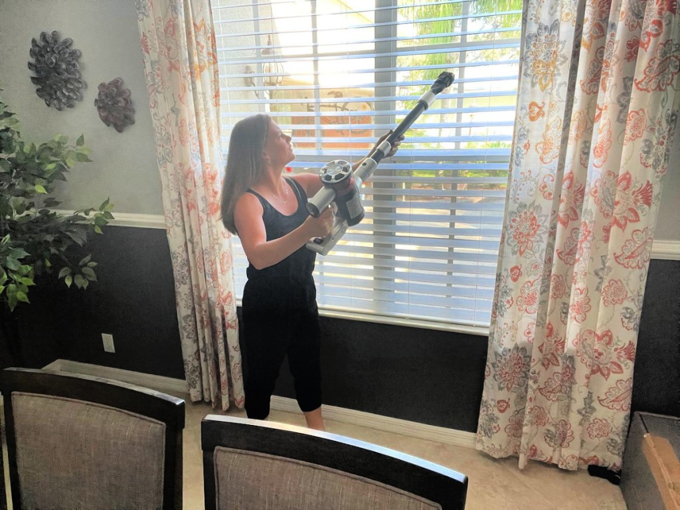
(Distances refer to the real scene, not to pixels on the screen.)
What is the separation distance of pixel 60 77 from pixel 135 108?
15.6 inches

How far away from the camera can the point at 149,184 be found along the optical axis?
214 cm

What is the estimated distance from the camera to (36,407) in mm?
937

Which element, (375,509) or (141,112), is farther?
(141,112)

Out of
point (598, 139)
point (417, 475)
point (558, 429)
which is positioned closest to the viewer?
point (417, 475)

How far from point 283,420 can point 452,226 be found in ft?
3.96

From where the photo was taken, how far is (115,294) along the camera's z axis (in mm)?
2369

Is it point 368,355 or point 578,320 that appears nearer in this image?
point 578,320

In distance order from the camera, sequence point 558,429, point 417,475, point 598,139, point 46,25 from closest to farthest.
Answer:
1. point 417,475
2. point 598,139
3. point 558,429
4. point 46,25

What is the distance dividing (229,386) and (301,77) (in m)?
1.46

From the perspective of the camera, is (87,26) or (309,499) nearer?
(309,499)

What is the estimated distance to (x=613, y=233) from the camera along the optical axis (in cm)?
147

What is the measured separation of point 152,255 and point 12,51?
1161 millimetres

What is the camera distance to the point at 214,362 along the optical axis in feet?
7.14

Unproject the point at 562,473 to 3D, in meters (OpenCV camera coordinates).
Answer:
(0.87, 0.85, 1.78)

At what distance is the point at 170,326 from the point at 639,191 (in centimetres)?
209

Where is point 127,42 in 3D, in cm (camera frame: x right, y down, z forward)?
(-92, -92, 197)

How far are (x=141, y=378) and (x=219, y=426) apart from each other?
1.89m

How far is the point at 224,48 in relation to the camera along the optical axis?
1910mm

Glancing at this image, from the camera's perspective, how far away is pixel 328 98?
71.6 inches

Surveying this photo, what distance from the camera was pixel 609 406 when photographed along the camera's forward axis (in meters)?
1.65

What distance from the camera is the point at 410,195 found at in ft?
5.95

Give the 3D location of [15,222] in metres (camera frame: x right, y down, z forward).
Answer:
(-1.37, -0.14, 1.92)
